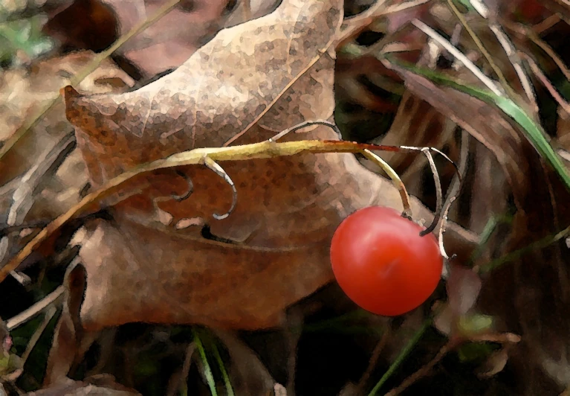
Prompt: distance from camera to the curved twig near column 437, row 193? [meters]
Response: 0.068 m

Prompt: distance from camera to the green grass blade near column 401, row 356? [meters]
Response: 0.084 m

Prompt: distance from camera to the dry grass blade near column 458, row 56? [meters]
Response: 0.087 m

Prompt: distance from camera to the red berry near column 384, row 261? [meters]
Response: 0.070 m

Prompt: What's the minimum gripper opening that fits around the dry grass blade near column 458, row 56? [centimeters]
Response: 0.1 cm

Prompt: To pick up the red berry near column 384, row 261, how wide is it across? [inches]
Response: 0.4 in

